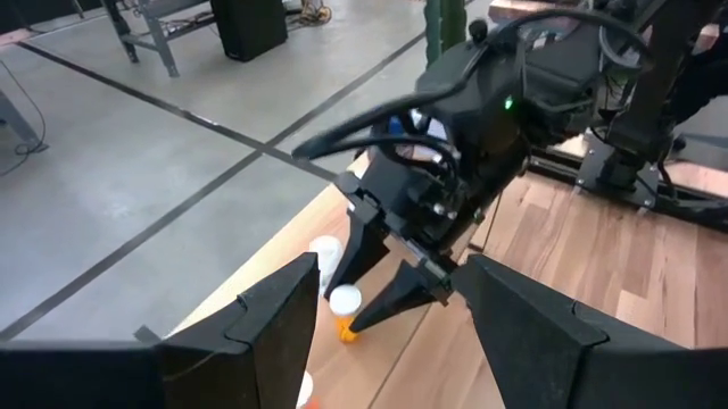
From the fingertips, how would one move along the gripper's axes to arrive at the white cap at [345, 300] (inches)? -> left by 1.1 / down by 4.7 / forward by 6.4
